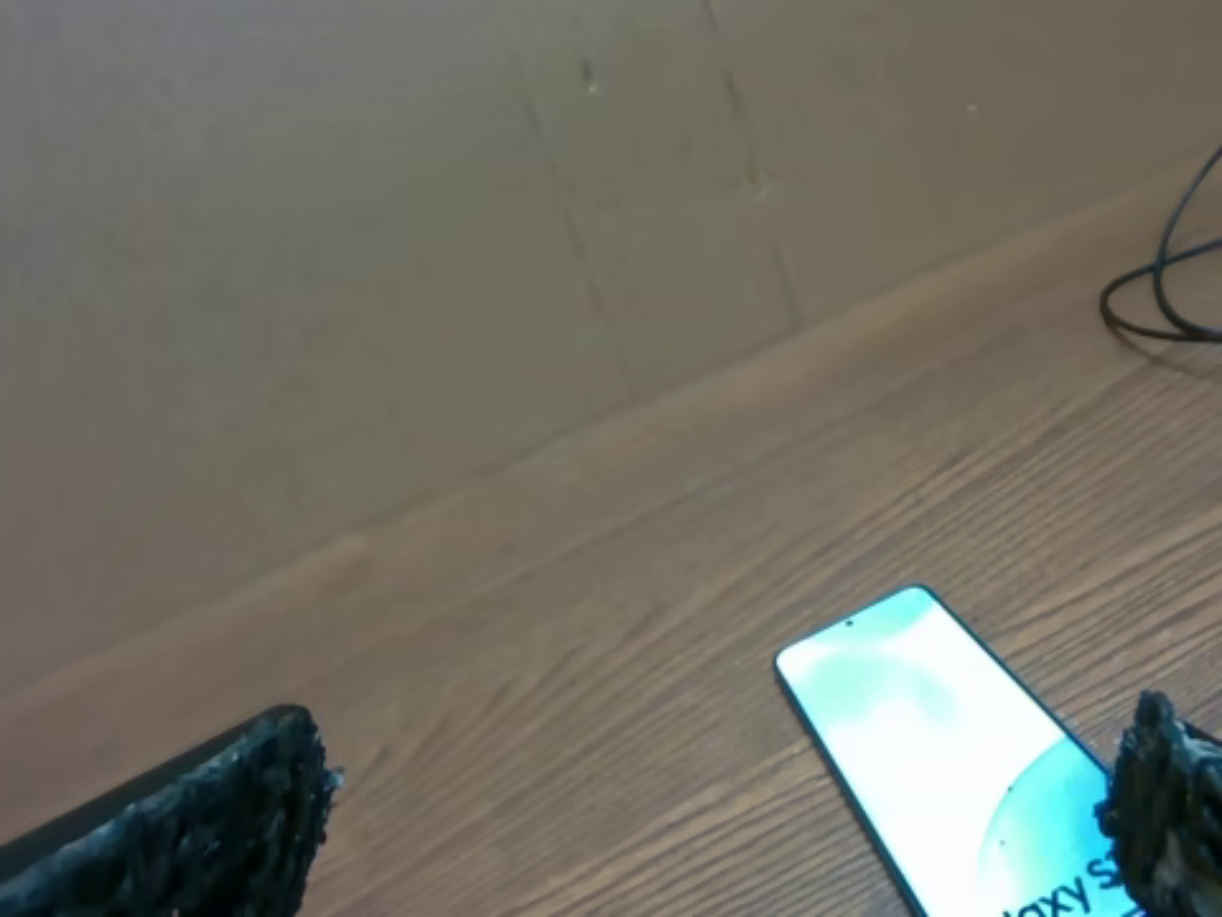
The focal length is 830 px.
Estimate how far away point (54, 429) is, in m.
0.513
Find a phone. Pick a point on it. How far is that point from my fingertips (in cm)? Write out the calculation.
Where the fingertips would meet: at (727, 752), depth ≈ 9.5 cm
Phone: at (973, 780), depth ≈ 27.3 cm
Forward = object depth - fingertip depth = 27.3 - 9.5 = 17.8 cm
Right of the fingertips ≈ 8.0 cm
Down from the fingertips ≈ 7.3 cm
Straight-line distance = √(forward² + right² + down²) = √(17.8² + 8.0² + 7.3²) = 20.8 cm
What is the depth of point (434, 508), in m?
0.593
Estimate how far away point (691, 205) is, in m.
0.615
